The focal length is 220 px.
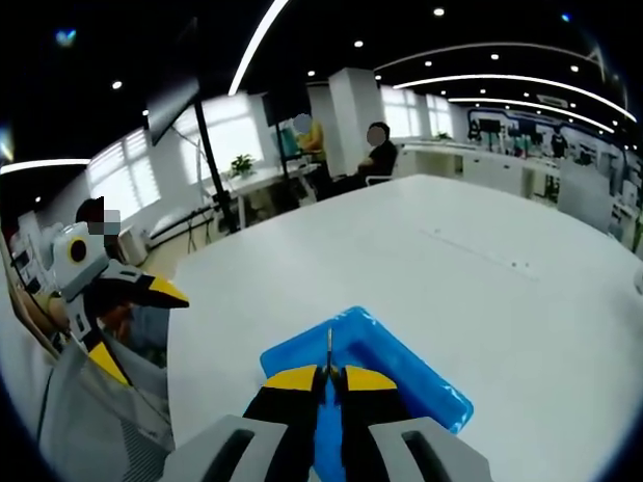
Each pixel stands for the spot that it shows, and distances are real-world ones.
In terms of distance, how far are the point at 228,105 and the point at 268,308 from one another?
169.74 inches

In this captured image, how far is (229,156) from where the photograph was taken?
3.59 meters

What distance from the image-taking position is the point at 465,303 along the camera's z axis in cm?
25.7

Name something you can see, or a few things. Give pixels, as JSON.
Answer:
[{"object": "tweezers", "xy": [329, 345]}]

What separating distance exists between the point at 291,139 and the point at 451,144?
3405 mm

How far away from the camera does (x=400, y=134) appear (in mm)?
4548

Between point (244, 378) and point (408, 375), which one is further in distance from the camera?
point (244, 378)

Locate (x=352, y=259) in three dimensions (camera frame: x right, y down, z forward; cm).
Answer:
(6.1, 3.5, 42.4)

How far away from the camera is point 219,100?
317.0cm

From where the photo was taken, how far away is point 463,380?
0.530 ft

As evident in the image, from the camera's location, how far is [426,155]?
2.60 metres

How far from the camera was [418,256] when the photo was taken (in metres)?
0.39

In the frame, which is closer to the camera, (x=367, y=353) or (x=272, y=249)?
(x=367, y=353)

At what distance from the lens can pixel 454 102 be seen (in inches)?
188.53

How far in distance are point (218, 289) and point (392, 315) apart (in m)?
0.34

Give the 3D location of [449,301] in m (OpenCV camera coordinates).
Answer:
(0.185, 0.085, 0.271)

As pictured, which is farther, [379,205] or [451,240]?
[379,205]

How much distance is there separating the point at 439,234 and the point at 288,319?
0.37m
